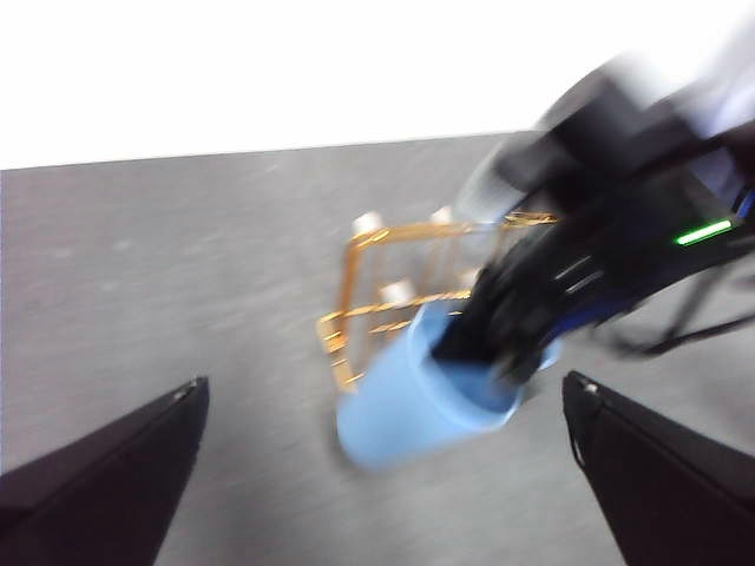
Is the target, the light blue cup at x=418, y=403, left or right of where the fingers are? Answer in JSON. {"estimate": "right"}
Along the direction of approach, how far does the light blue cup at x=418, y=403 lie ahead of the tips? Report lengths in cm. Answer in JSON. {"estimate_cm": 17.7}
